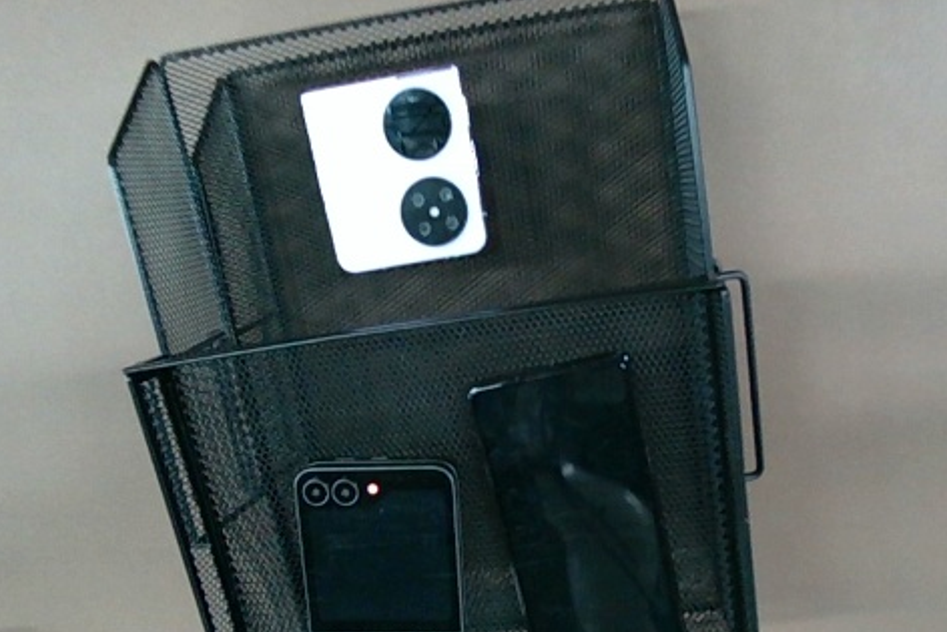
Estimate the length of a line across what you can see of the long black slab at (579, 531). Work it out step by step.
Actual size ≈ 6.5 cm
Edges: (511, 546), (656, 515)
Size in the image = √((656 − 511)² + (546 − 515)²) = 148 px
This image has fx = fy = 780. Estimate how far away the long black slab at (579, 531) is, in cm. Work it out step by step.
Distance = focal length × actual size ÷ size in the image = 780 × 6.5 ÷ 148 = 34.3 cm
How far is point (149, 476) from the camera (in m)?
0.50
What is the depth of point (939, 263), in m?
0.44
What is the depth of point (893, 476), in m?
0.47
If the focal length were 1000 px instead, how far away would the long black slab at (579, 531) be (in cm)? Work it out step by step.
Distance = focal length × actual size ÷ size in the image = 1000 × 6.5 ÷ 148 = 43.9 cm
